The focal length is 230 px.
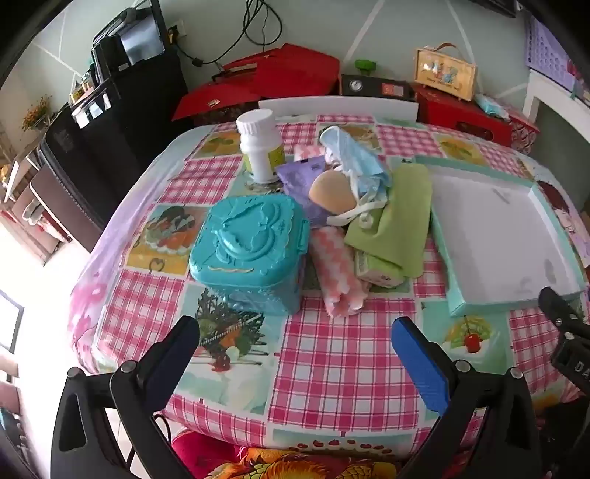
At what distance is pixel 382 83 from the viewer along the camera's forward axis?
1.278 feet

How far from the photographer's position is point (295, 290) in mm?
169

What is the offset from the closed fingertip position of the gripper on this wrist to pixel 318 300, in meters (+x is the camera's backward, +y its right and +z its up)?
(-0.074, 0.022, -0.008)

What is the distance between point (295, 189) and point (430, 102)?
1.637ft

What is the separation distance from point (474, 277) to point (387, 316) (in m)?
0.112

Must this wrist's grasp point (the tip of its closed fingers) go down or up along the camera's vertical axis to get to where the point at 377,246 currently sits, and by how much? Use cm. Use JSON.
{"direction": "up", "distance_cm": 4.0}

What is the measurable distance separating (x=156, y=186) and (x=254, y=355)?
1.140 feet

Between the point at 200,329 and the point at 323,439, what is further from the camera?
the point at 200,329

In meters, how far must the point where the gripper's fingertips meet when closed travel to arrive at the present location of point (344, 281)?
0.063

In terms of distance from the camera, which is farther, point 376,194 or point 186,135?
point 186,135

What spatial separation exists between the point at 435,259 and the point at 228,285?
7.99 inches

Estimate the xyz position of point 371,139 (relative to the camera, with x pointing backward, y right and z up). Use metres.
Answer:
(-0.351, 0.139, 0.204)

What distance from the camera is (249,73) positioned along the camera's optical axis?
536 mm

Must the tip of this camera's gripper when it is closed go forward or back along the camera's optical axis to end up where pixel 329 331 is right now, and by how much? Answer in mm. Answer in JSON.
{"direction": "forward", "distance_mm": 55}

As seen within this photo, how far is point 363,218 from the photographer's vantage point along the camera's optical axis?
0.604 feet

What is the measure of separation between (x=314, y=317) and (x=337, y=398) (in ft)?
0.247

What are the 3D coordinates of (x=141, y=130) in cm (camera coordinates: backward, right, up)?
(-50.5, -47.1, 38.1)

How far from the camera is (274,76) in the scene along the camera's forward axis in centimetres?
42.0

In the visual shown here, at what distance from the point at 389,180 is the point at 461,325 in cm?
15.7

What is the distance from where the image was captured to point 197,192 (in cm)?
31.9

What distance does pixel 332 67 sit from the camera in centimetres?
45.5

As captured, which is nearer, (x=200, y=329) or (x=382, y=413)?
(x=382, y=413)

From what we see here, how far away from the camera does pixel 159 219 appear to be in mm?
290

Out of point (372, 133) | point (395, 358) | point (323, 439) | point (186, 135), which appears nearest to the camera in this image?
point (323, 439)

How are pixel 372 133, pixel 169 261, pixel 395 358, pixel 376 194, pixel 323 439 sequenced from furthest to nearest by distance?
pixel 372 133 → pixel 169 261 → pixel 376 194 → pixel 395 358 → pixel 323 439

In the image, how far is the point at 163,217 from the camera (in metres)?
0.291

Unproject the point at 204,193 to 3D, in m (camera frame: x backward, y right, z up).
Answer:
(-0.315, -0.135, 0.090)
